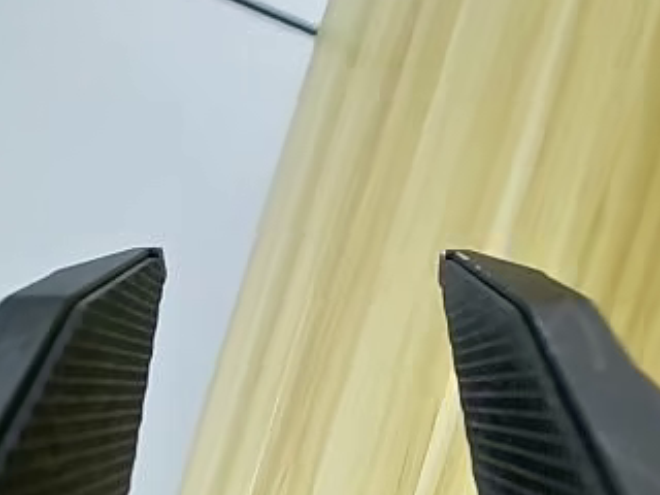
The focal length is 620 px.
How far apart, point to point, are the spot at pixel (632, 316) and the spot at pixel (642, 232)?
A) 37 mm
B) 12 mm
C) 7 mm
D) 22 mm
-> A
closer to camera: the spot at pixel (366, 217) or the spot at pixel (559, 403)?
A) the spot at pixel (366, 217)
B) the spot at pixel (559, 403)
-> B
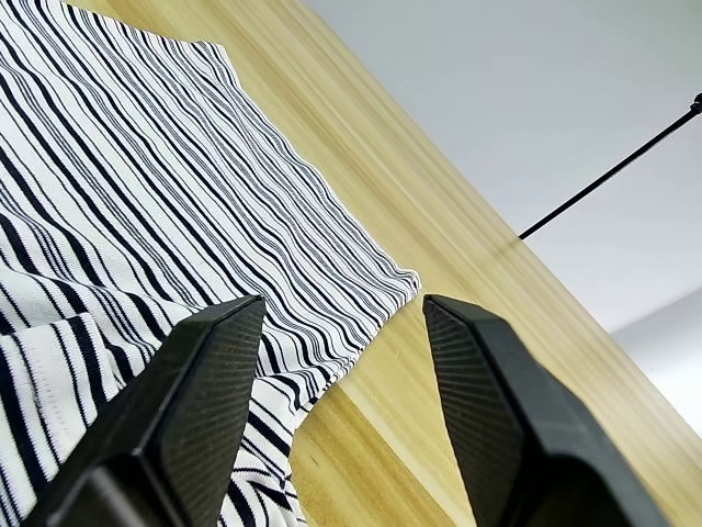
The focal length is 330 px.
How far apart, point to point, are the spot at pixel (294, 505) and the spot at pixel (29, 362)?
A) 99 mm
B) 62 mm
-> A
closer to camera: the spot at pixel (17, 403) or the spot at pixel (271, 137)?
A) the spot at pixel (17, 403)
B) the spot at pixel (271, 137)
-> A
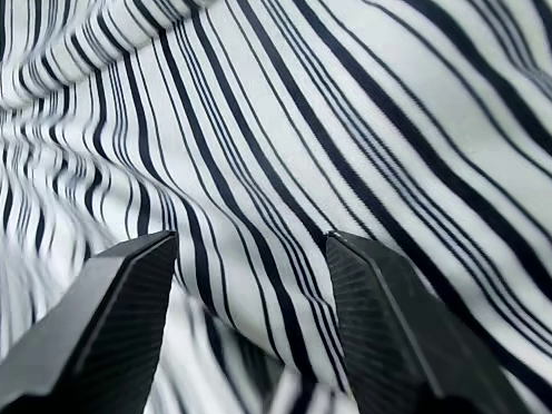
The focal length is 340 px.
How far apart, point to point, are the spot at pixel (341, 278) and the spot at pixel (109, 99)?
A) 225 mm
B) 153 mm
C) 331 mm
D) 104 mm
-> B
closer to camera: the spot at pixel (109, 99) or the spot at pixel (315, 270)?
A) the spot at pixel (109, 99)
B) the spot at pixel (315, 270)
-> B
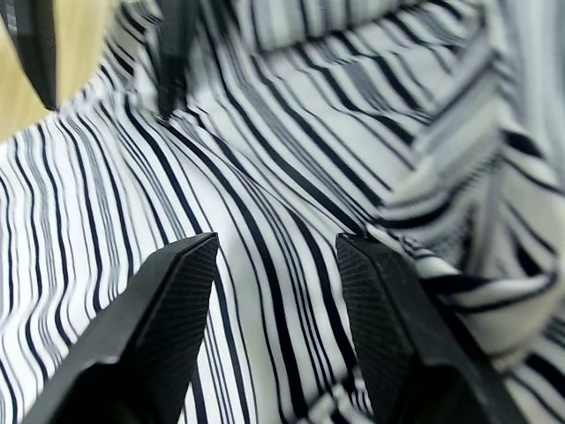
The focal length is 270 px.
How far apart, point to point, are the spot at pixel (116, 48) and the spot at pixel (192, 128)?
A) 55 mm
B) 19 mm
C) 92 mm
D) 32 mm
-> C
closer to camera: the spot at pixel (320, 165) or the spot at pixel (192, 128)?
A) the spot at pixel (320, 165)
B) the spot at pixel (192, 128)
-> A
